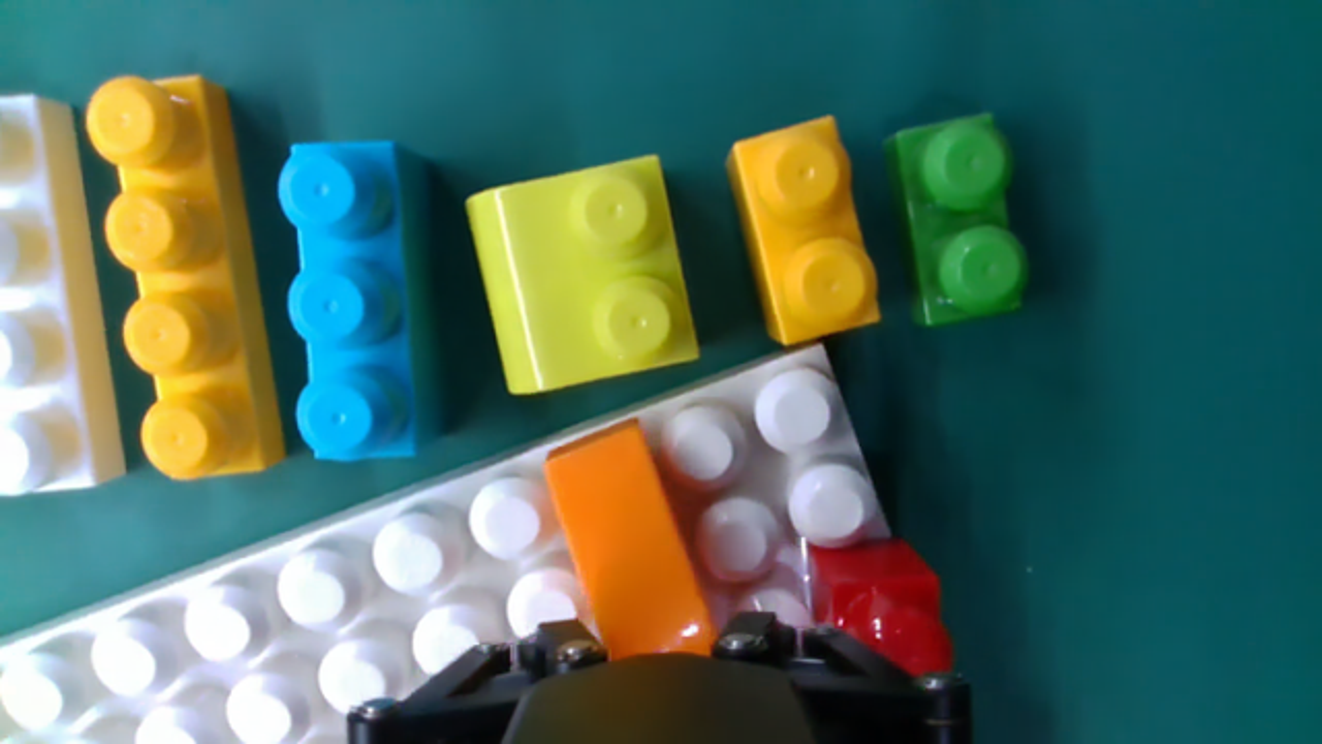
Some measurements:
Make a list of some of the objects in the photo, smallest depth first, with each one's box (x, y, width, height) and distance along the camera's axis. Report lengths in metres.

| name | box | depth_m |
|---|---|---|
| red toy brick | [812, 539, 140, 137] | 0.270 |
| blue toy brick | [279, 143, 161, 318] | 0.270 |
| orange toy block | [545, 420, 172, 239] | 0.275 |
| yellow toy brick | [727, 116, 153, 229] | 0.276 |
| yellow toy brick | [467, 155, 231, 240] | 0.281 |
| lime green toy brick | [886, 114, 141, 213] | 0.284 |
| yellow toy brick | [87, 76, 198, 403] | 0.286 |
| white toy brick | [0, 95, 126, 401] | 0.304 |
| white toy brick | [0, 347, 888, 397] | 0.305 |

